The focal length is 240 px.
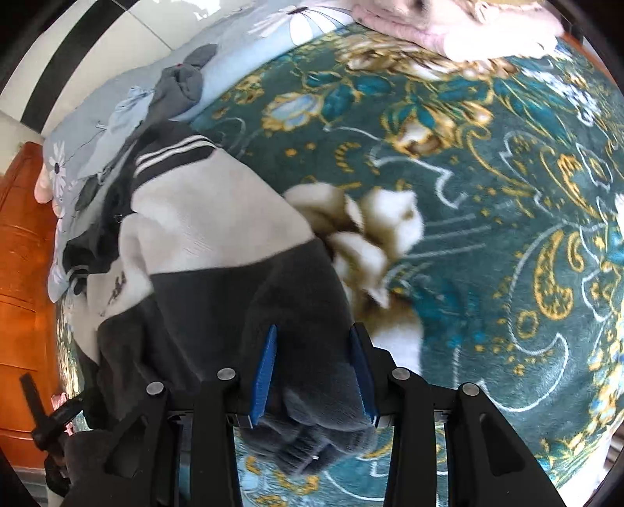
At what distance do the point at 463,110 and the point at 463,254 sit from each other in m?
0.130

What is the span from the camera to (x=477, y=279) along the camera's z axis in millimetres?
116

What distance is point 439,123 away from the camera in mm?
146

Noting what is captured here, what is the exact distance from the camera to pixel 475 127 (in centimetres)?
13.2

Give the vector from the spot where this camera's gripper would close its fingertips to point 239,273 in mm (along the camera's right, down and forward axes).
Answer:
(-47, -33, 21)

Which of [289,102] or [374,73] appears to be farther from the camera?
[289,102]

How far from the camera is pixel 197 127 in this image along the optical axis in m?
0.295

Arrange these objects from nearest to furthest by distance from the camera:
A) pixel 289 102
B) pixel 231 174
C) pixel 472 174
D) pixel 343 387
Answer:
pixel 343 387 < pixel 472 174 < pixel 231 174 < pixel 289 102

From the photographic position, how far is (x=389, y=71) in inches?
7.01

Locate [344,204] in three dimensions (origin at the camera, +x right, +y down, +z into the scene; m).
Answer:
(0.023, -0.044, 0.164)

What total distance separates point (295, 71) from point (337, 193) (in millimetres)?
220

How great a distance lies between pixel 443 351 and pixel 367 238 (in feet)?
0.279

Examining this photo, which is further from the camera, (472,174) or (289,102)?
(289,102)

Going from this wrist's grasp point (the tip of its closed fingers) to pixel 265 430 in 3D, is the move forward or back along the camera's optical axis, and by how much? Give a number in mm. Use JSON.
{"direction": "back", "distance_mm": 21}

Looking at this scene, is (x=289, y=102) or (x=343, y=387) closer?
(x=343, y=387)

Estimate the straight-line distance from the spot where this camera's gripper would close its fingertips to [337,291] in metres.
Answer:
0.027

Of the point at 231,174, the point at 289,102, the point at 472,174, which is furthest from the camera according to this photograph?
the point at 289,102

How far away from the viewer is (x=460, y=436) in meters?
0.048

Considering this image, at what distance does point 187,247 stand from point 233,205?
4.6cm

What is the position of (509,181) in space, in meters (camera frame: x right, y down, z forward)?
(0.137, -0.059, 0.115)

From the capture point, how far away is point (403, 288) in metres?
0.135

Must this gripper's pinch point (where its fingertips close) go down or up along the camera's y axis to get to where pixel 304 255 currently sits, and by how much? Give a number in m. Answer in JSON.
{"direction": "up", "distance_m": 0.044}

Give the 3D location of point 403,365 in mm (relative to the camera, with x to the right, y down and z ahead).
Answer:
(52, 56, 122)

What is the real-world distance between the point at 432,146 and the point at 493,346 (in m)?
0.142

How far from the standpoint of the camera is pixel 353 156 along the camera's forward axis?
0.170 m

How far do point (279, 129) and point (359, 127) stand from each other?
8.7cm

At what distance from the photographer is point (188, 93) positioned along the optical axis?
25.8 centimetres
